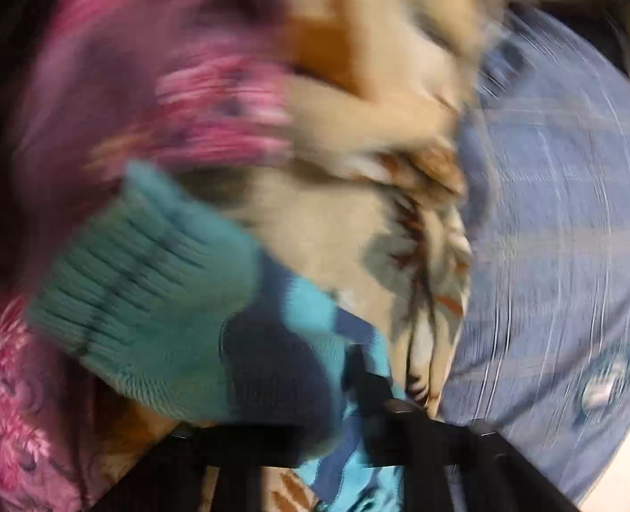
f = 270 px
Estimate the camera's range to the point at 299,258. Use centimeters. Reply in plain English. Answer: 12.5 cm.
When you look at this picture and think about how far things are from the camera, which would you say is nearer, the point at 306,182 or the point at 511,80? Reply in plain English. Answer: The point at 306,182 is the nearer one.
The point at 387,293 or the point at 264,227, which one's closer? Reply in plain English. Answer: The point at 264,227.
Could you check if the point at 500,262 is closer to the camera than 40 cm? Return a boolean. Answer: true
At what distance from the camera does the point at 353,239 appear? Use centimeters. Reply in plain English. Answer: The depth is 15.3 cm.
